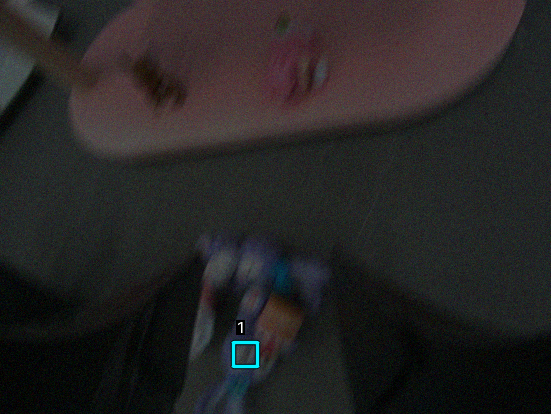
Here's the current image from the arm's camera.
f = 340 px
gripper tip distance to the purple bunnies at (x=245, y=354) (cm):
8.8
